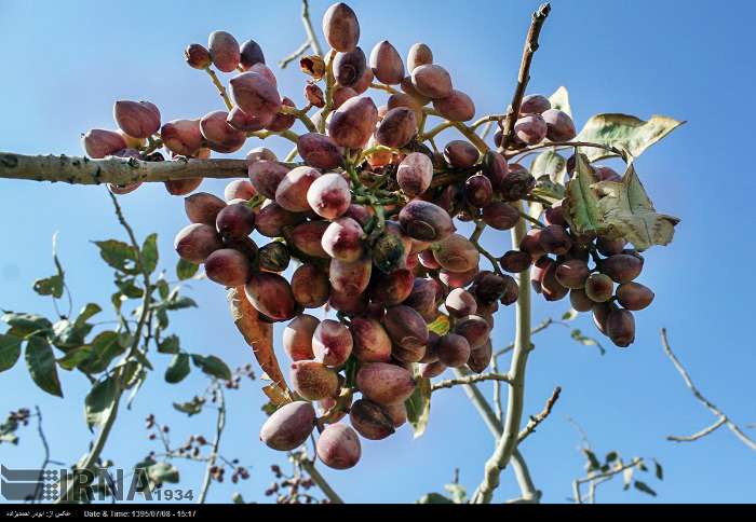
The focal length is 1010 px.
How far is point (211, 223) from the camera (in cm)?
37.4
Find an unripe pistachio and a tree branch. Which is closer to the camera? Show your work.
Unripe pistachio: at (288, 426), depth: about 34.4 cm
Tree branch: at (496, 433), depth: about 67.5 cm
Comparison: 34.4 < 67.5
Closer: unripe pistachio
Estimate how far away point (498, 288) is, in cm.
40.8
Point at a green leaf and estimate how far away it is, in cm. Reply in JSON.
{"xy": [624, 133], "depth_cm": 45.3}
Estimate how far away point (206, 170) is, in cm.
37.0
